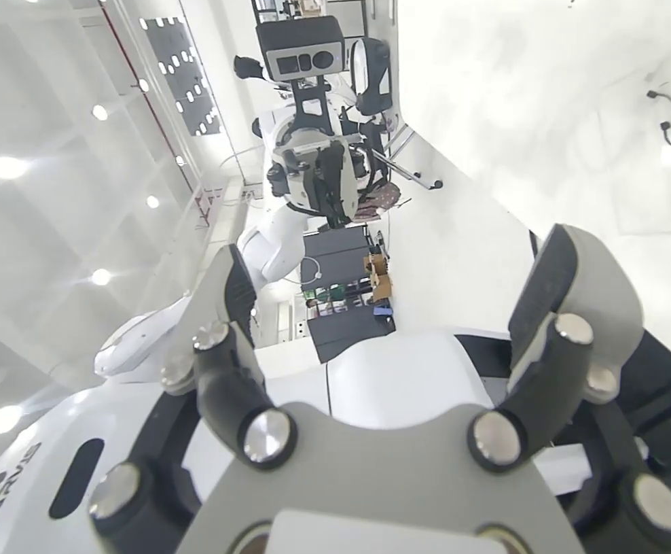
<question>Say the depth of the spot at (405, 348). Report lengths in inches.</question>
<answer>18.0 inches</answer>
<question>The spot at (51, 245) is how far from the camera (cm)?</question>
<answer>481.2 centimetres</answer>
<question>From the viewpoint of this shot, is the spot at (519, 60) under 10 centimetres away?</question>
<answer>no</answer>
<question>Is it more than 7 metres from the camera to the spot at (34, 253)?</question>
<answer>no</answer>
